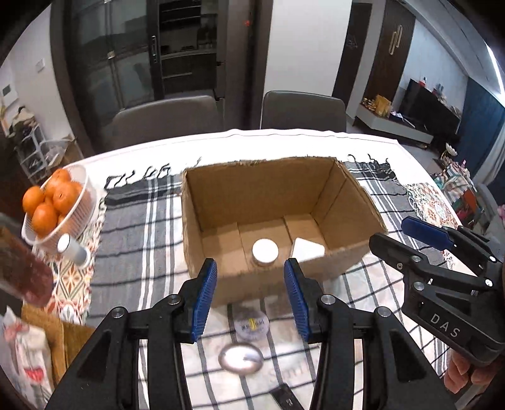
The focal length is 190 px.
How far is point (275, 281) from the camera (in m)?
0.211
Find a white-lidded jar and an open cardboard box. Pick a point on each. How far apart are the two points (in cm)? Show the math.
White-lidded jar: pixel (265, 251), depth ≈ 29.1 cm
Open cardboard box: pixel (221, 202), depth ≈ 29.6 cm
Offset across the image ≈ 10.1 cm
Depth offset = 29.6 − 29.1 = 0.5 cm
Distance = √(offset across the image² + depth offset²) = √(10.1² + 0.5²) = 10.1 cm
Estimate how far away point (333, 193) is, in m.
0.303
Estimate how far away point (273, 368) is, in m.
0.219
